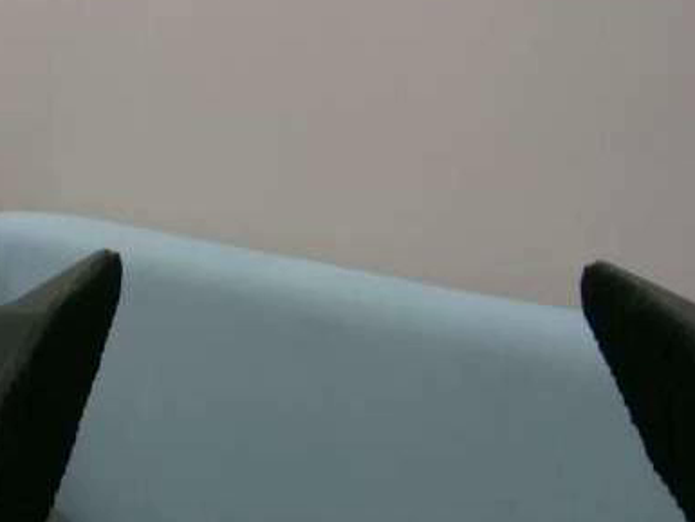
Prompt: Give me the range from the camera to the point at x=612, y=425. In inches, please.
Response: around 25.8 in

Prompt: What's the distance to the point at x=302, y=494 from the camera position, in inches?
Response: around 30.8 in

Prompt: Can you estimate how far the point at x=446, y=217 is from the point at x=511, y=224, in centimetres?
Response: around 8.7 cm

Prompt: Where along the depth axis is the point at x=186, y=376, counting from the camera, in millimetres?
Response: around 840 mm

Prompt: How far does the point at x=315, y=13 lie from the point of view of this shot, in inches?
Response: around 34.6 in

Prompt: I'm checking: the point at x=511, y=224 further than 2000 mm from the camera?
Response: no

